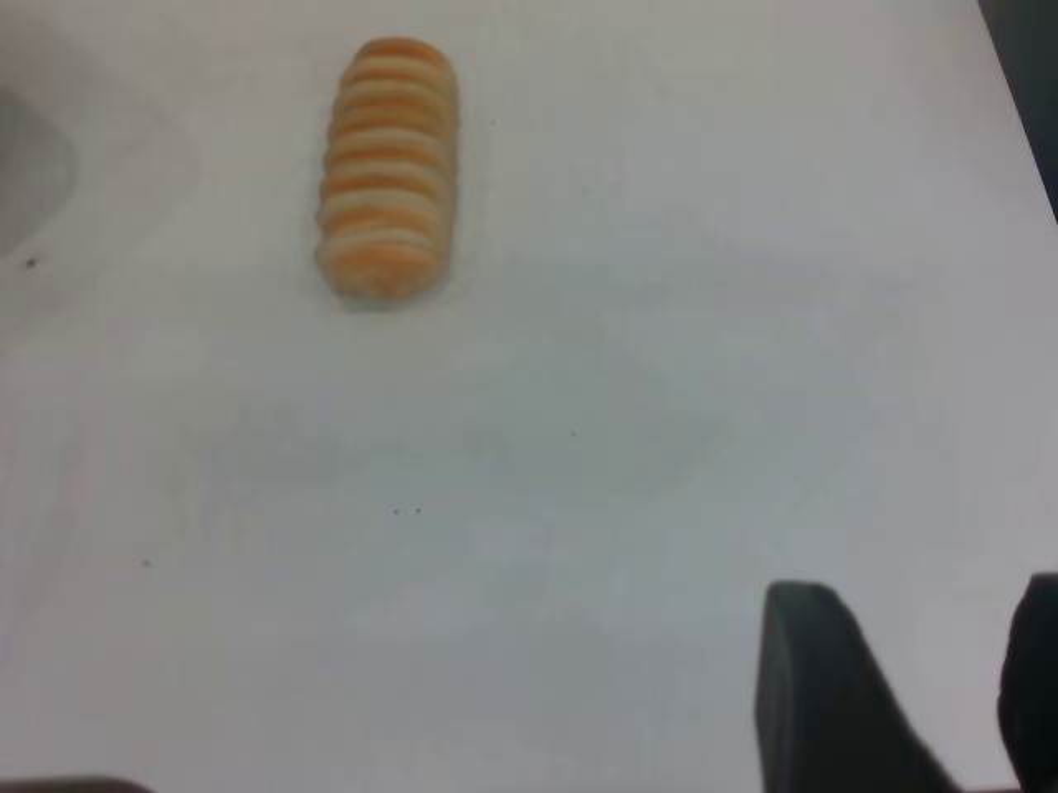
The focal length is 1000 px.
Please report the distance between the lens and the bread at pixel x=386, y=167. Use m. 0.476
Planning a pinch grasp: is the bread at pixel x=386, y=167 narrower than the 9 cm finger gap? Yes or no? Yes
